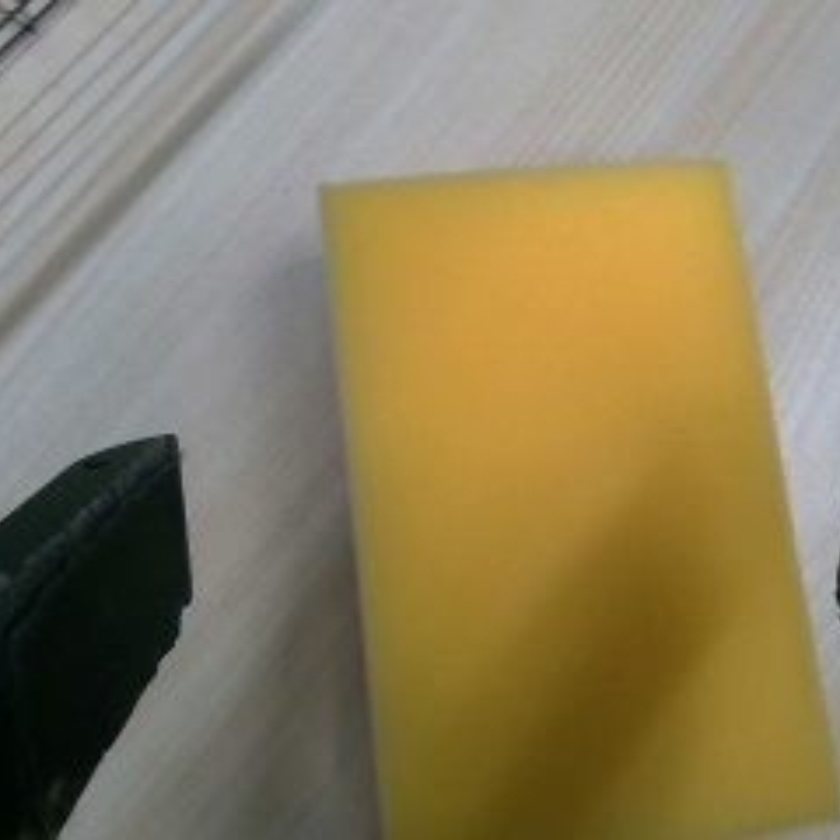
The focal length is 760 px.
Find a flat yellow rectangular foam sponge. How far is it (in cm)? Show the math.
Location: (572, 509)
Edges: (356, 529), (781, 487)
Size in pixels = √((781 - 356)² + (529 - 487)²) = 427 px
Physical size ≈ 6.8 cm
Depth = focal length × physical size / size in pixels = 760 × 6.8 / 427 = 12.1 cm
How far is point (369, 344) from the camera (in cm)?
11.8
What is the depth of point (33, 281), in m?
0.143
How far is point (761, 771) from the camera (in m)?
0.114
